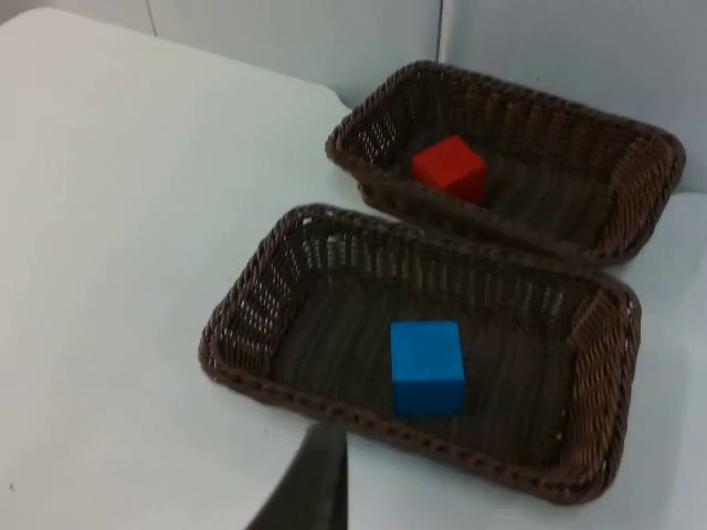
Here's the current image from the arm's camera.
What depth would a depth sensor at the camera report for the blue cube at pixel (428,367)? (in mm) Leave out the unit.
Answer:
466
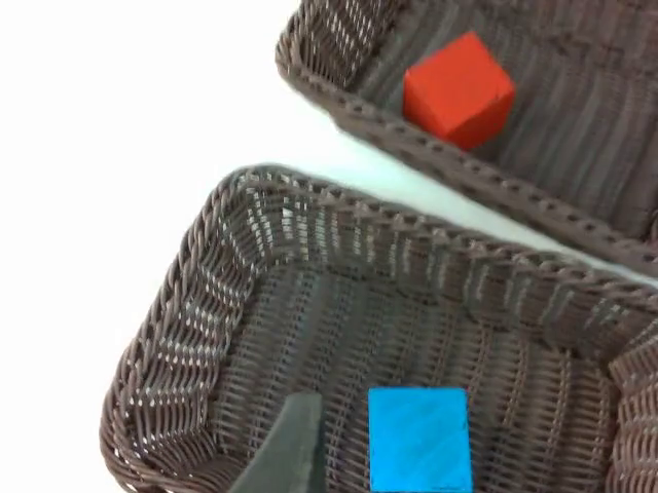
What depth would a depth sensor at the camera report for the red cube at pixel (457,90)? (in mm) Leave out the unit.
Answer:
380
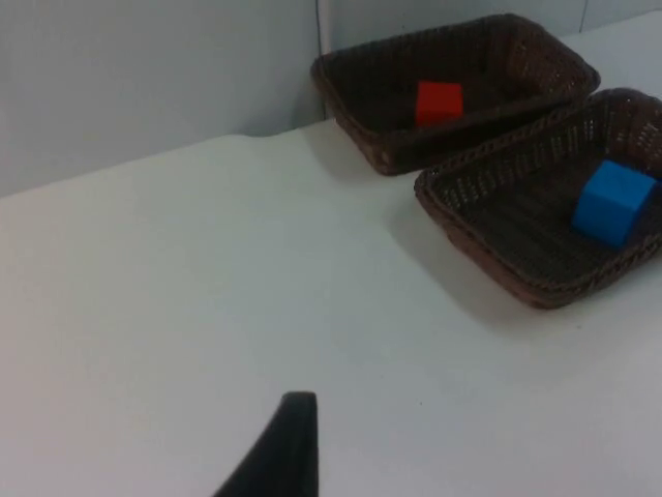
What depth would a depth sensor at the camera report for the red cube at pixel (438,101)? (in mm) Leave out the unit.
Answer:
682
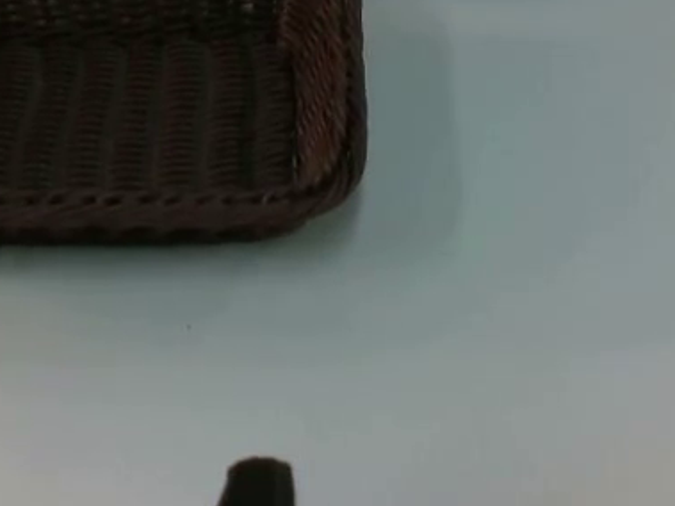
What depth would a depth sensor at the camera report for the surface at (544,268)? (in mm) Leave out the unit.
Answer:
493
